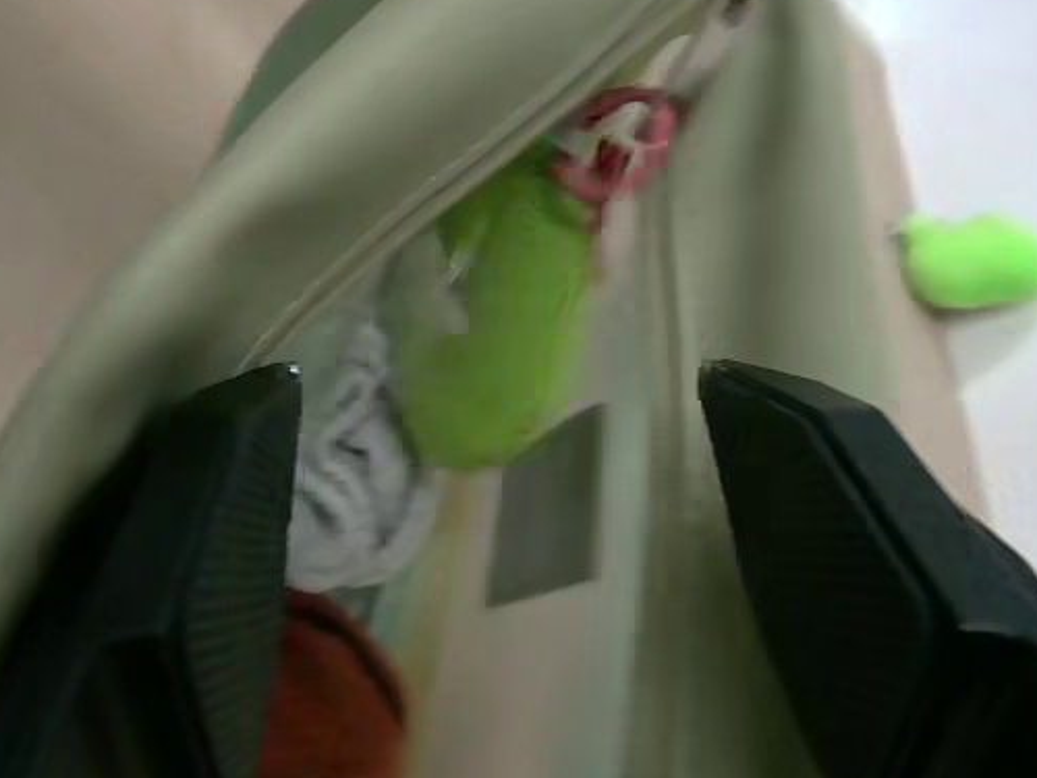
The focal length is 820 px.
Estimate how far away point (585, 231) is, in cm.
13.3
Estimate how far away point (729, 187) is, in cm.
11.5
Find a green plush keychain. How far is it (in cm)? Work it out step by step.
Location: (986, 260)
Edges: (974, 217), (977, 308)
Size in the image = √((977 - 974)² + (308 - 217)²) = 91 px
Actual size ≈ 6.9 cm
Distance = focal length × actual size / size in the image = 820 × 6.9 / 91 = 62.2 cm
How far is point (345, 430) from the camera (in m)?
0.17
